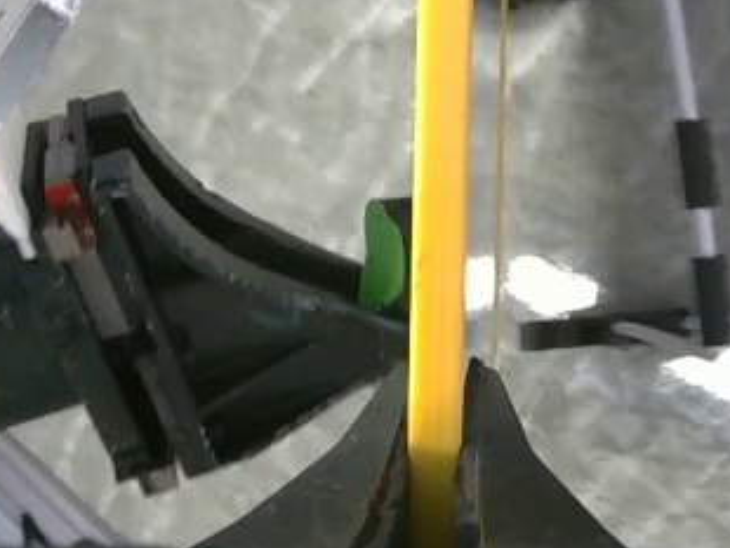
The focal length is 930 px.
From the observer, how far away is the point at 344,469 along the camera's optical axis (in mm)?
99

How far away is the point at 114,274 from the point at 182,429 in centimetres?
5.2

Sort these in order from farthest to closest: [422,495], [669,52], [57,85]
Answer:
[57,85] → [669,52] → [422,495]

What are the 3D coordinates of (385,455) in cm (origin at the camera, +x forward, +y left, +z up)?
(10.4, -0.2, -2.0)

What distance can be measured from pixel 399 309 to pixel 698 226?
142mm

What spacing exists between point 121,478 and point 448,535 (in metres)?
0.211

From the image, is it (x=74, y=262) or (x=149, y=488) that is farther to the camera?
(x=149, y=488)

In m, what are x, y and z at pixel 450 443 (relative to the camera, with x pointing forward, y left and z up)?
(0.106, -0.010, -0.019)

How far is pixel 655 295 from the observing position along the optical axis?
38.0 cm

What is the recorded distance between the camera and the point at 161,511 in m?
0.667

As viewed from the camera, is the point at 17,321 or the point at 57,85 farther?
the point at 57,85

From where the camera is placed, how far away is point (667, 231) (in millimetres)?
373

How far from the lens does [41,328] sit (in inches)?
10.24

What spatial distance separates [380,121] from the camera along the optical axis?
0.480m

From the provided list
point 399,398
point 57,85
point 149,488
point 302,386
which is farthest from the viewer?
point 57,85

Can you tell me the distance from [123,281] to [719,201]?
23.0 cm

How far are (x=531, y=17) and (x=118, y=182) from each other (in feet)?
0.769

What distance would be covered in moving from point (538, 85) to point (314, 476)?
34.1 centimetres

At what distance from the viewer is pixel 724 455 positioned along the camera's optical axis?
36.6 centimetres

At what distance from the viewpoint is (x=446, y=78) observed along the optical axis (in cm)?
10.4

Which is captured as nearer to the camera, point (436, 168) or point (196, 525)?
point (436, 168)

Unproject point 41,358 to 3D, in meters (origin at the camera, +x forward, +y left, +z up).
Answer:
(0.263, 0.087, -0.023)

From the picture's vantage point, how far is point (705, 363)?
367 millimetres
